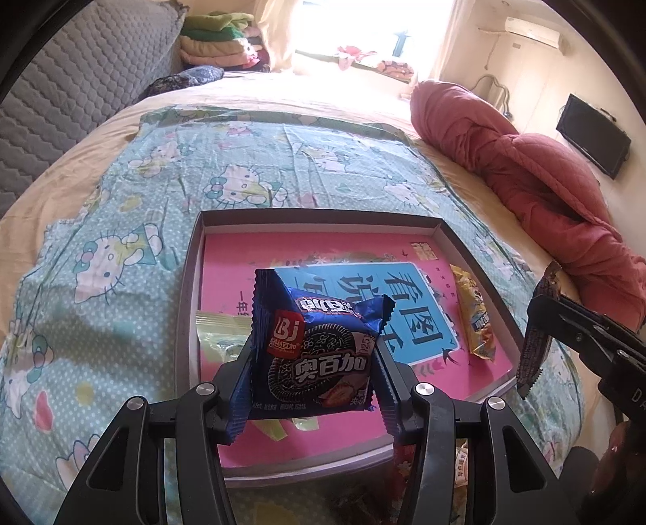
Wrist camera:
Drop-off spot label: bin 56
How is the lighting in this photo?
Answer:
The room is brightly lit, and the window at the back is washed out.
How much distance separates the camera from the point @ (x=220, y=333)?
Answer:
15.0 cm
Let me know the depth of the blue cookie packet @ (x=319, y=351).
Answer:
9.9 cm
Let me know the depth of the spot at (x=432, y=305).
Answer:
23.9 cm
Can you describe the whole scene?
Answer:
A gripper is holding a blue packet over a shallow tray with a pink base, which sits on a light blue sheet printed with cartoon cats. A reddish-pink quilt is bunched up on the right side of the bed, and folded cloths are stacked near a bright window. A dark screen and an air conditioner are mounted on the wall at the back.
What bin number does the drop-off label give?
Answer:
The label gives bin 56.
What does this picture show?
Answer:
A black gripper holds a blue snack packet above a pink-bottomed tray on a bed.
